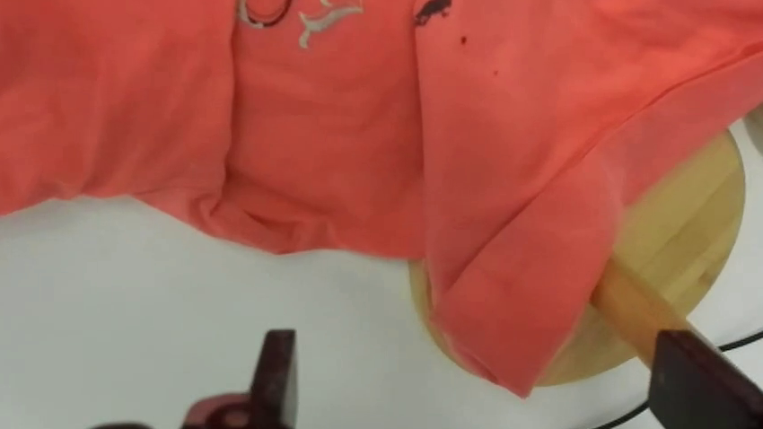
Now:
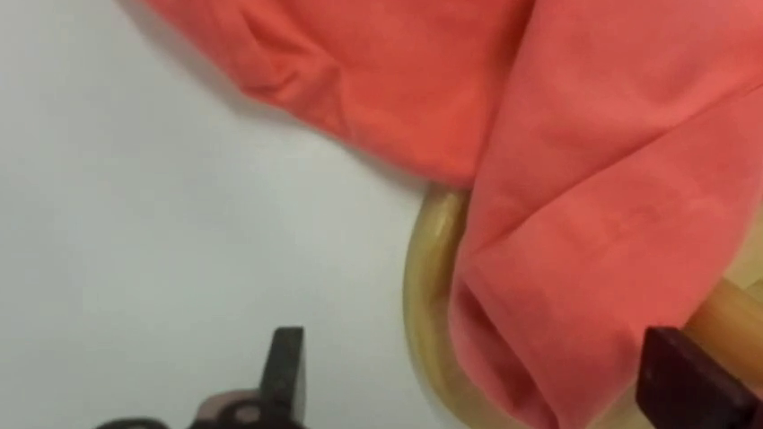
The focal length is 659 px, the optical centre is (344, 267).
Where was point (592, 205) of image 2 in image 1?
[501, 254]
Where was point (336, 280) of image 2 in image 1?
[370, 321]
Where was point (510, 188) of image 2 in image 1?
[447, 257]
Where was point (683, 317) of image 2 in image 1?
[580, 305]
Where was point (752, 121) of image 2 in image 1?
[590, 174]
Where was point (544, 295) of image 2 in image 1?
[485, 316]
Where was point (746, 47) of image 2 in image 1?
[581, 118]
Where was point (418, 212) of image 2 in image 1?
[408, 268]
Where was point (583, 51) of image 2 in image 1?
[460, 174]
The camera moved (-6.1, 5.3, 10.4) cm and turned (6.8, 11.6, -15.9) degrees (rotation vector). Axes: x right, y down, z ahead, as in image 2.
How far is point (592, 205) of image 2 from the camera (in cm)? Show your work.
Match in image 1: (501, 254)
Lens distortion: small
Without the rotation = (501, 254) rotated by (-6.8, -11.6, 15.9) degrees = (354, 356)
Disparity in x = 354 - 592 = -238 px
Pixels from centre = 354 - 344 = 10 px
Depth = (focal length × move right - pixels from centre × move ahead) / disparity = (659 × (-6.1) - 10 × 10.4) / (-238) = (-4019.9 - 104) / (-238) = -4123.9 / (-238) = 17.3 cm
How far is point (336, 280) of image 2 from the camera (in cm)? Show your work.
Match in image 1: (370, 321)
Lens distortion: small
Without the rotation = (370, 321) rotated by (-6.8, -11.6, 15.9) degrees = (209, 388)
Disparity in x = 209 - 336 = -127 px
Pixels from centre = 209 - 344 = -135 px
Depth = (focal length × move right - pixels from centre × move ahead) / disparity = (659 × (-6.1) - (-135) × 10.4) / (-127) = (-4019.9 - (-1404)) / (-127) = -2615.9 / (-127) = 20.6 cm
